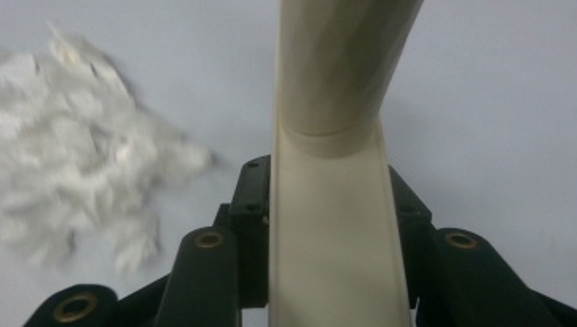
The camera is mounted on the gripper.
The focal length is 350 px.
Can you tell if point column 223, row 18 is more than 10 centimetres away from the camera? yes
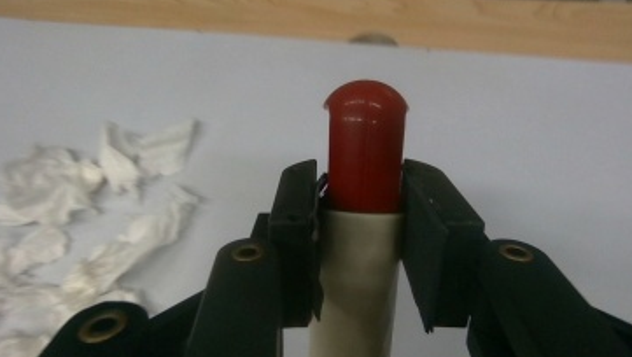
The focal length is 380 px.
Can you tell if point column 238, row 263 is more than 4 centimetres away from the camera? yes
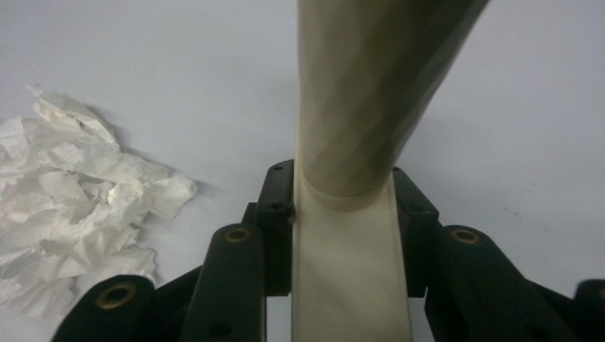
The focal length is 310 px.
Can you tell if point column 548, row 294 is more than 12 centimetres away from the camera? no
